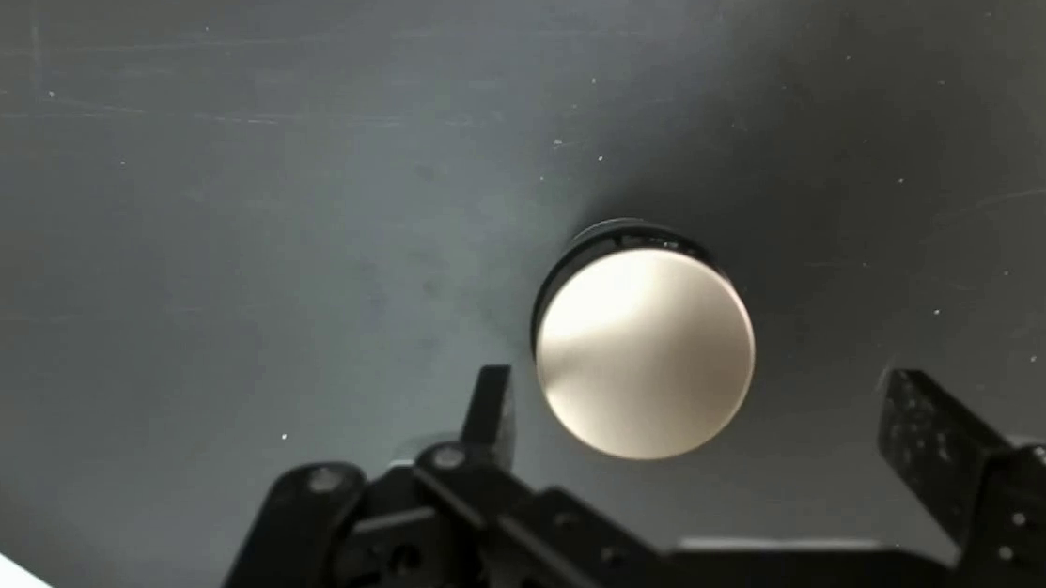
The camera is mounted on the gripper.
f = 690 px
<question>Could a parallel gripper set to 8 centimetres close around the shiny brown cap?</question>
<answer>Yep.</answer>
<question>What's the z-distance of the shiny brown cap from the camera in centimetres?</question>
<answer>Maybe 17.0 centimetres.</answer>
